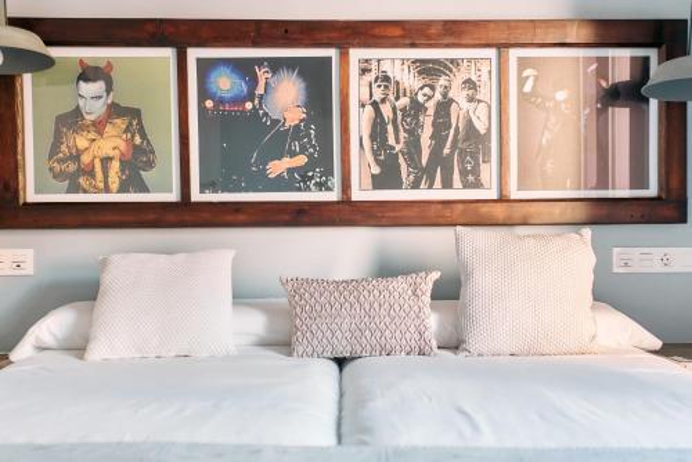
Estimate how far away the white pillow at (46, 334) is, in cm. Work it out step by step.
Opposite edges: (8, 353), (88, 340)
Real size ≈ 28.4 cm
Size in pixels = √((88 - 8)² + (353 - 340)²) = 81 px
Focal length ≈ 560 px
Distance from the camera = focal length · real size / size in pixels = 560 · 28.4 / 81 = 196.3 cm
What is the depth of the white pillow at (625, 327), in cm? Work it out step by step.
Opposite edges: (592, 305), (661, 346)
Real size ≈ 28.6 cm
Size in pixels = √((661 - 592)² + (346 - 305)²) = 80 px
Distance from the camera = focal length · real size / size in pixels = 560 · 28.6 / 80 = 200.2 cm
